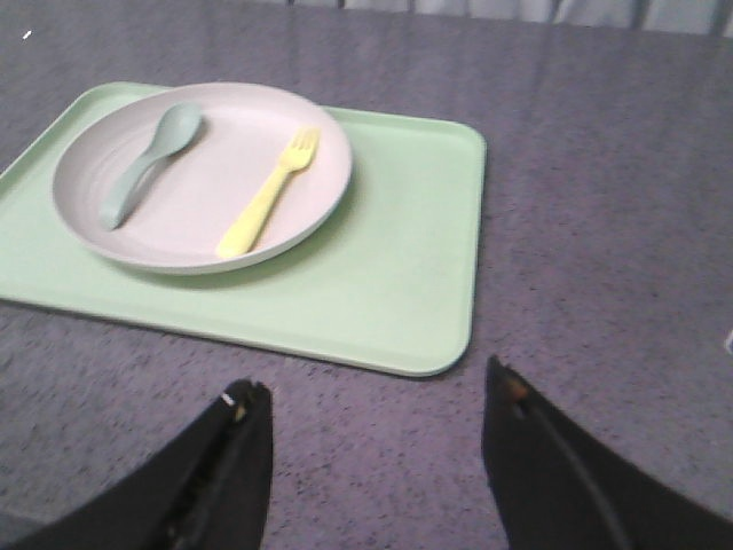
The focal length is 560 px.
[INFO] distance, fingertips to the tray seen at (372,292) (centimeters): 27
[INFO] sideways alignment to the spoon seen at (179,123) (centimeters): 17 left
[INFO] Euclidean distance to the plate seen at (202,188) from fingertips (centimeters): 38
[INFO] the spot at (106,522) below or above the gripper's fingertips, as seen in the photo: below
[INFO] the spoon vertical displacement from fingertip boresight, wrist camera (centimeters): 1 up
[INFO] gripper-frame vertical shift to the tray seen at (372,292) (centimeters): 8 down
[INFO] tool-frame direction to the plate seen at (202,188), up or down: down
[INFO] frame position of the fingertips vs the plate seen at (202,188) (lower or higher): lower
